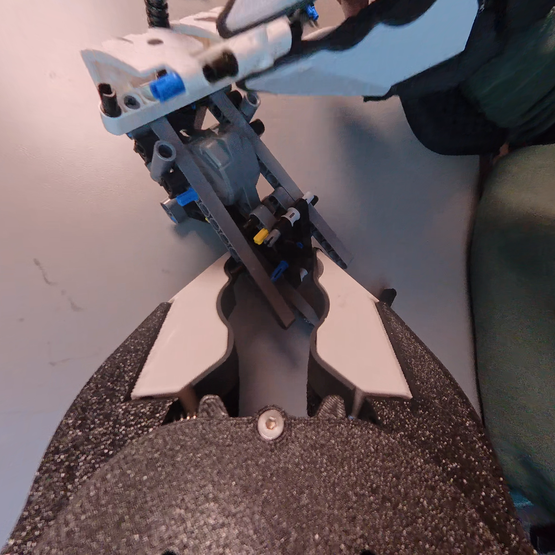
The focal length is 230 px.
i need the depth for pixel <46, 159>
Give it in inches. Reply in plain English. Looking through the camera, pixel <46, 159> is about 4.9 inches away.
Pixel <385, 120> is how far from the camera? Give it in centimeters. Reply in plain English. Pixel <385, 120> has a depth from the camera of 23.6 centimeters.
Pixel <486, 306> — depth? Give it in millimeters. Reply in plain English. Pixel <486, 306> appears at a camera distance of 221 millimeters.
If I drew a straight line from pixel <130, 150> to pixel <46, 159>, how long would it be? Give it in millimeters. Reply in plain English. Taking depth into account, pixel <130, 150> and pixel <46, 159> are 40 millimeters apart.
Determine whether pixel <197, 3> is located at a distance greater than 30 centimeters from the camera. No
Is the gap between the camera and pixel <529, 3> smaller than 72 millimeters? No
